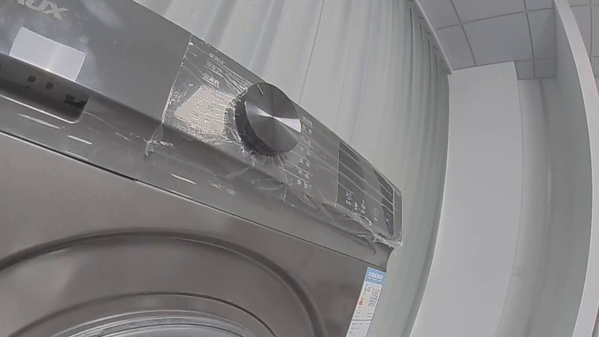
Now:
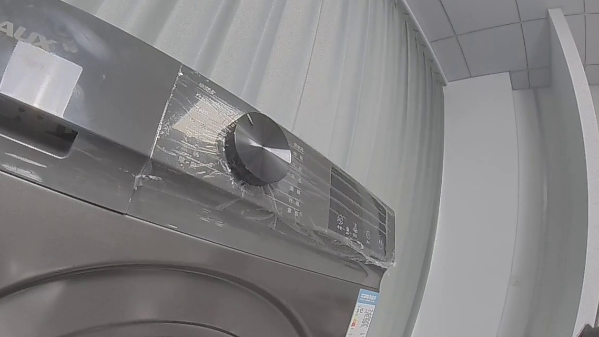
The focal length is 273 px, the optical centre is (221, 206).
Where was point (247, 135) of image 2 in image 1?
[258, 104]
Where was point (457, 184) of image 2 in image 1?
[461, 173]
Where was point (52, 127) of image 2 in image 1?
[62, 97]
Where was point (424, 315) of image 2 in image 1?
[426, 304]
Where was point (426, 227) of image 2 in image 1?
[429, 216]
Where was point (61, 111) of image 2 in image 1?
[74, 75]
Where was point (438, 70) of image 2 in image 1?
[443, 58]
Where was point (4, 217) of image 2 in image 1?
[14, 182]
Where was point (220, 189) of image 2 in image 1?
[230, 157]
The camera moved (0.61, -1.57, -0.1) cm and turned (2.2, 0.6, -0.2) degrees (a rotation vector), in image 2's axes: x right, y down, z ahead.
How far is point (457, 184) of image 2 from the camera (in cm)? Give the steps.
Match in image 1: (461, 173)
Lens distortion: too large to triangulate
Depth ≈ 196.1 cm
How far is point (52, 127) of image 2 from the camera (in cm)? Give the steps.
Match in image 1: (62, 97)
Lens distortion: too large to triangulate
Depth ≈ 14.4 cm
